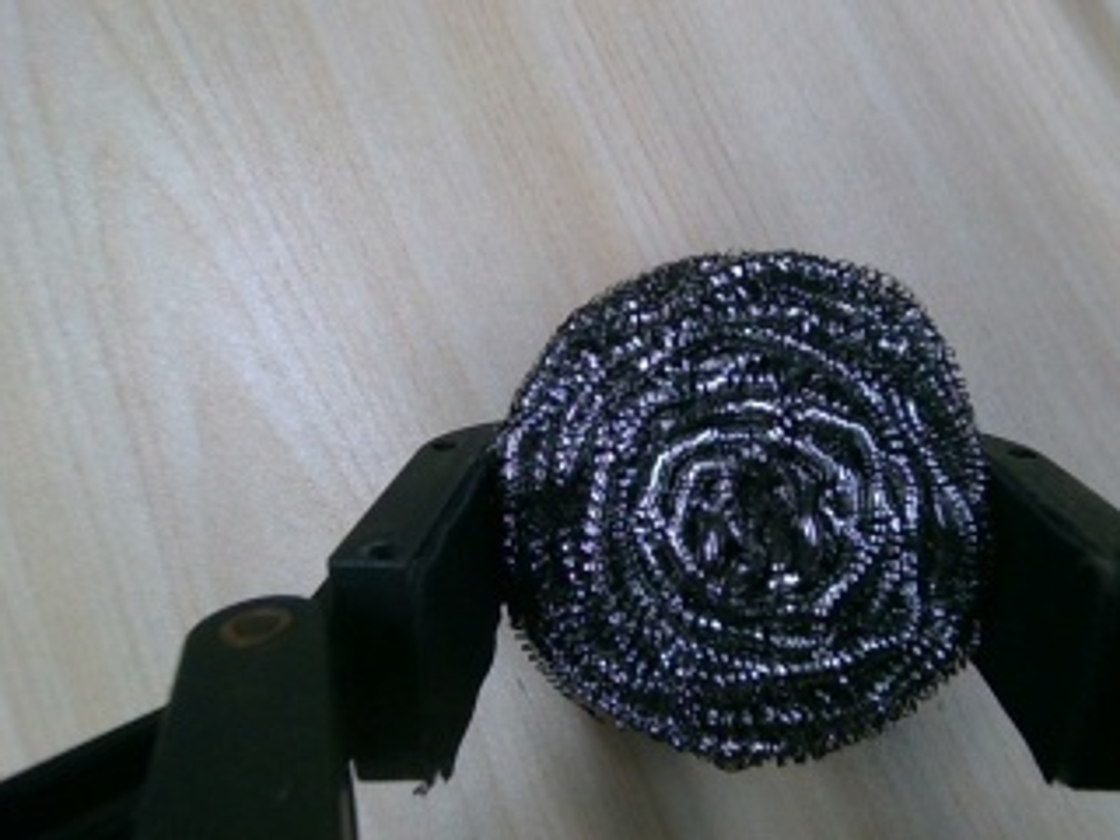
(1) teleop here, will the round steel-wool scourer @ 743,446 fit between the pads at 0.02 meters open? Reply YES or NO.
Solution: NO
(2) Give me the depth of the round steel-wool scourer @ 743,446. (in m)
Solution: 0.067
